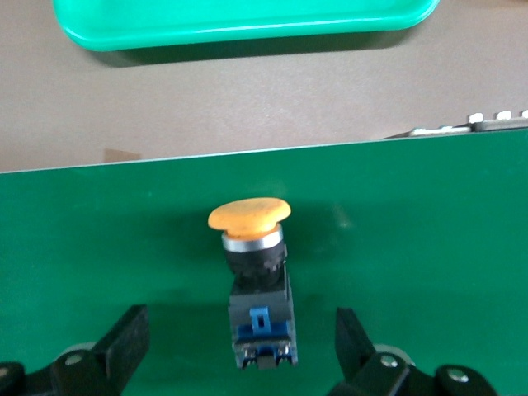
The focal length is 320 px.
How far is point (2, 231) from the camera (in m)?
0.177
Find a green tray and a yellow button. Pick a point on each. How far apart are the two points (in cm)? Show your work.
Green tray: pixel (101, 25), depth ~ 22.5 cm
Yellow button: pixel (250, 219), depth ~ 14.7 cm
Offset in the image plane ~ 17.2 cm
Depth offset = 22.5 - 14.7 = 7.8 cm
Total distance = sqrt(offset in the image plane**2 + depth offset**2) = sqrt(17.2**2 + 7.8**2) = 18.9 cm
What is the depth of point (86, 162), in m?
0.245
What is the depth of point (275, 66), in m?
0.232
